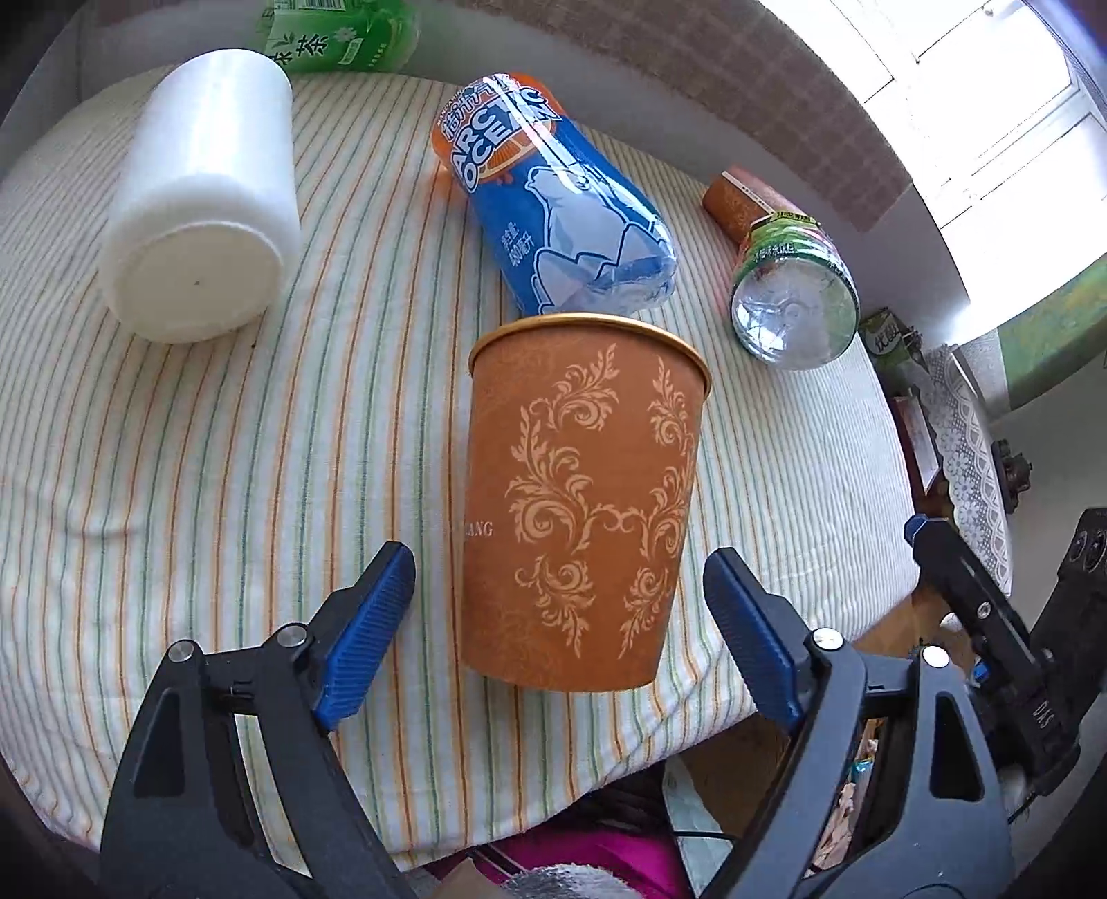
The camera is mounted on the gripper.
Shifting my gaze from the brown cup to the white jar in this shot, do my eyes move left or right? left
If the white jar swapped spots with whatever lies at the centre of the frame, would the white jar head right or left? right
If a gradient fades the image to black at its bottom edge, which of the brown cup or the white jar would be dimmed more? the brown cup
